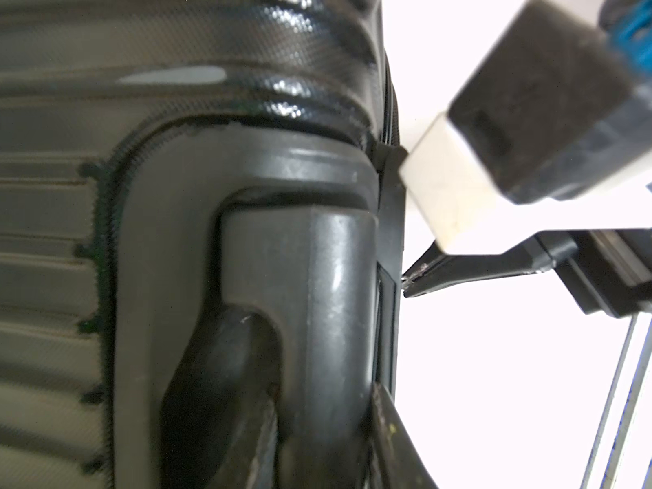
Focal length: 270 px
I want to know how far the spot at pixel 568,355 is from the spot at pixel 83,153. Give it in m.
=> roughly 0.365 metres
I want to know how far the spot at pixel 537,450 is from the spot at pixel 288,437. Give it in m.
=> roughly 0.325 metres
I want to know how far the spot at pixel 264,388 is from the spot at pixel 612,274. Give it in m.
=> roughly 0.175 metres
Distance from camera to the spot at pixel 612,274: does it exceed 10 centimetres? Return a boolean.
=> True
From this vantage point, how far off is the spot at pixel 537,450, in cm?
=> I'd say 26.5 centimetres.
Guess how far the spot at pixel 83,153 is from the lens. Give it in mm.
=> It's roughly 69 millimetres from the lens.
